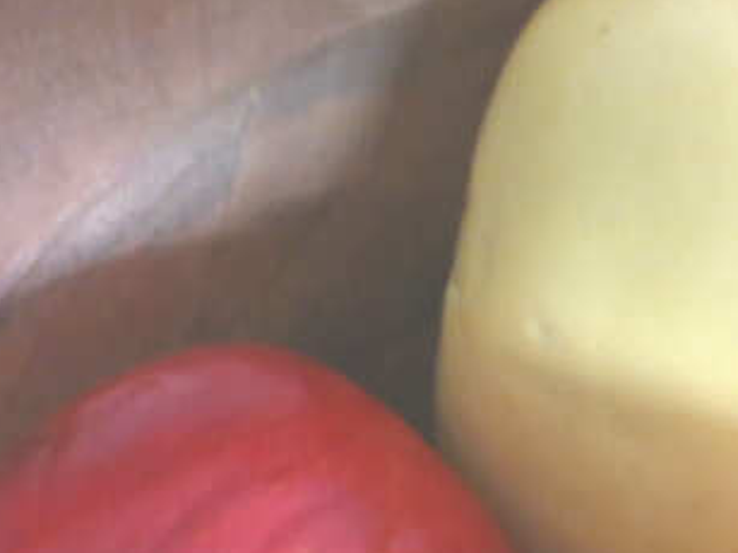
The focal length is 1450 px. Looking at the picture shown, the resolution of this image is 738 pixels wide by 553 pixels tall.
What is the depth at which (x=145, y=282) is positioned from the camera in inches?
7.72

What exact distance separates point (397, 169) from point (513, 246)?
3.9 centimetres

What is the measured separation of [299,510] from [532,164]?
4.5 cm

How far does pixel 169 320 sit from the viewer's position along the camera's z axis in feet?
0.658

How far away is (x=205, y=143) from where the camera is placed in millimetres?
185

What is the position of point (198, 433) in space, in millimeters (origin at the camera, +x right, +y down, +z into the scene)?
(-19, 17, 167)

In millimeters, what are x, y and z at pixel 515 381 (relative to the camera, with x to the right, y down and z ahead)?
(17, 12, 166)

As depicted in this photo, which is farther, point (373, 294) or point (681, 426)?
point (373, 294)

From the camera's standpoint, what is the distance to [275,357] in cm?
18.0

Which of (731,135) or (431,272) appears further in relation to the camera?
(431,272)

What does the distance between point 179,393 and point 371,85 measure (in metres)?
0.045

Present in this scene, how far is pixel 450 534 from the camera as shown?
168mm

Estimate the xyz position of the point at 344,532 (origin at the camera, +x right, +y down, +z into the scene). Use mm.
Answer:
(-2, 27, 160)

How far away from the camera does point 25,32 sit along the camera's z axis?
165mm

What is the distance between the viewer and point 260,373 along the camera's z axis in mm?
174

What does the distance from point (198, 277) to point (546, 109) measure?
0.063 metres

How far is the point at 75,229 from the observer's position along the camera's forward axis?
0.187 meters

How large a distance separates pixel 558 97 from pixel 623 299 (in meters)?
0.023

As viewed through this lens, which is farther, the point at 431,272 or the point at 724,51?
the point at 431,272

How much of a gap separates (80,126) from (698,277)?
76mm

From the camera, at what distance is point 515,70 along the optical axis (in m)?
0.162
